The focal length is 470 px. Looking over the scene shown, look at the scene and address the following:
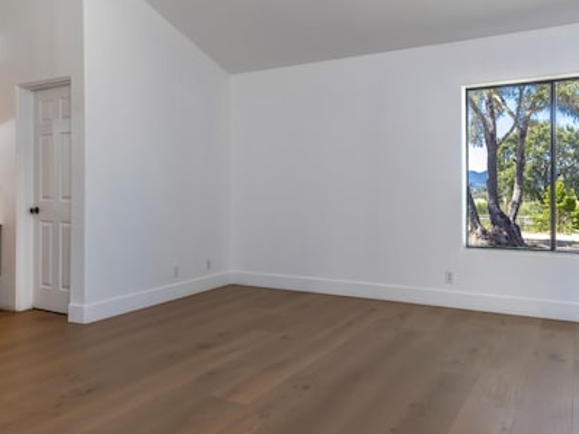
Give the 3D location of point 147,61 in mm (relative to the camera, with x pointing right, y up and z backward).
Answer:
(-1439, 1589, -4841)

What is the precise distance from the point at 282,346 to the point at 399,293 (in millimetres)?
1798

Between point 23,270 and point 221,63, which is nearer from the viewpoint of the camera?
point 23,270

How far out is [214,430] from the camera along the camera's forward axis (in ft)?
7.75

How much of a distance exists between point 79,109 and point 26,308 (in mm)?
2070

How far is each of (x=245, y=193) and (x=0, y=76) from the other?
2.82 m

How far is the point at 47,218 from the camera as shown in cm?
474

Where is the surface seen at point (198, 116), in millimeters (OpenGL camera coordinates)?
(-1052, 1172, -5515)

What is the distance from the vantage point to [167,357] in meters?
3.40

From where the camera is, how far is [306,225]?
552 cm

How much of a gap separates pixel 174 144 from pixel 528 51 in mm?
3705

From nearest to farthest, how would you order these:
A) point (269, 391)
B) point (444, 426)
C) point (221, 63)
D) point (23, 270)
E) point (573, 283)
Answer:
point (444, 426) < point (269, 391) < point (573, 283) < point (23, 270) < point (221, 63)

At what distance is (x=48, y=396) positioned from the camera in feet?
9.15

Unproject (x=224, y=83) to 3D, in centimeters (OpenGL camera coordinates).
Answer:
(-81, 169, -593)

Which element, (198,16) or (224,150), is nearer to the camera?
(198,16)

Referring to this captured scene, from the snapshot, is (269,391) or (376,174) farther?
(376,174)

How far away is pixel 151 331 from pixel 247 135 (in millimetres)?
2805

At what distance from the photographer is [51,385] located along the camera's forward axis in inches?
116

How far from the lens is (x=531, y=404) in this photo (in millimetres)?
2547

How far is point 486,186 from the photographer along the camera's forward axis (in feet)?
15.0

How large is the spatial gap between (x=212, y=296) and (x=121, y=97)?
2.28 m

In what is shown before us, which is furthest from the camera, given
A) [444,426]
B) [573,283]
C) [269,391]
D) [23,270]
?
[23,270]

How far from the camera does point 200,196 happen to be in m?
5.59
